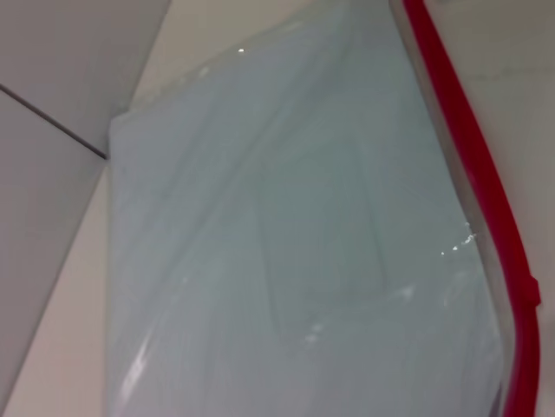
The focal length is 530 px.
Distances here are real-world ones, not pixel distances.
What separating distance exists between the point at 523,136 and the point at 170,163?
222 millimetres

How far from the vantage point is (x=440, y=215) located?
0.842 feet

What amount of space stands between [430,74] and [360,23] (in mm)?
65

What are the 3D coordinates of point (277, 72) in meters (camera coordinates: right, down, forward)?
(0.004, -0.091, 0.349)

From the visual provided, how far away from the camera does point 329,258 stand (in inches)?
10.76

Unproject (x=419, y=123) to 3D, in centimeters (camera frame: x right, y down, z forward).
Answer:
(7.9, -4.6, 28.3)

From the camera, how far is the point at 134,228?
1.188ft

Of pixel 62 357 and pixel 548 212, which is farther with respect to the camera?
pixel 62 357

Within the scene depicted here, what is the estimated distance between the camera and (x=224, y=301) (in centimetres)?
29.5

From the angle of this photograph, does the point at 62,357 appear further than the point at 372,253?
Yes

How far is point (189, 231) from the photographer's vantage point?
0.33 meters

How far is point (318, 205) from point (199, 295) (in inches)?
3.44

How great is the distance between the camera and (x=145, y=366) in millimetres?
311

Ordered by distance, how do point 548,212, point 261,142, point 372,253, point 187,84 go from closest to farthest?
point 548,212, point 372,253, point 261,142, point 187,84

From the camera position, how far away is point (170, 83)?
0.41m

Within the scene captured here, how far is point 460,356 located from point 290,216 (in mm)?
115

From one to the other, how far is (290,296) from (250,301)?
0.02m

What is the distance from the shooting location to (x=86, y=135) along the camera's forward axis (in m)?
0.39

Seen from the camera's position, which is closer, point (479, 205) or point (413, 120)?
point (479, 205)

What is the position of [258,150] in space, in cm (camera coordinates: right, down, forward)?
(-0.8, -3.7, 32.8)

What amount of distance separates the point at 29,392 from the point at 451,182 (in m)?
0.30

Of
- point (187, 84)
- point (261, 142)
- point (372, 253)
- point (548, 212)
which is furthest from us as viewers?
point (187, 84)

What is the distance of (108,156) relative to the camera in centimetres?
40.7
